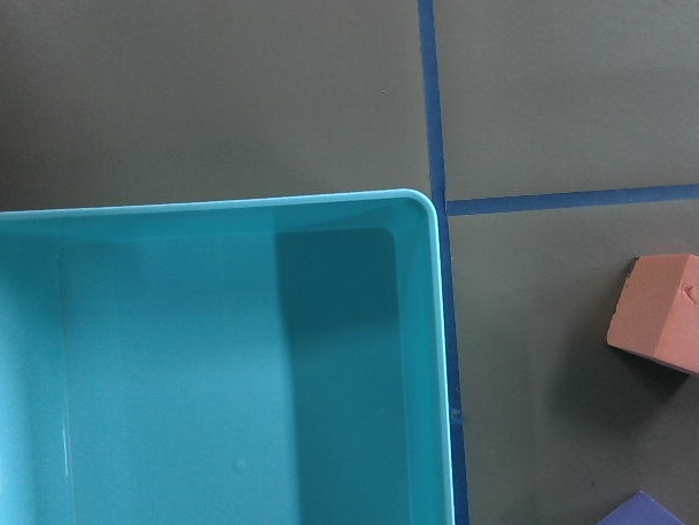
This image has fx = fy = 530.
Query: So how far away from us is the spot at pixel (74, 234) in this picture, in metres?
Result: 0.316m.
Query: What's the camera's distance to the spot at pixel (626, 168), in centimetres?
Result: 35.1cm.
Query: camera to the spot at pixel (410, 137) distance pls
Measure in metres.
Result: 0.350m.
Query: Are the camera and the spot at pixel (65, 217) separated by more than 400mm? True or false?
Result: False.
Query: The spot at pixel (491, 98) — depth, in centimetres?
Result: 35.0cm.
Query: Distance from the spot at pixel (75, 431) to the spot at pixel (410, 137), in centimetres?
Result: 29.1cm.
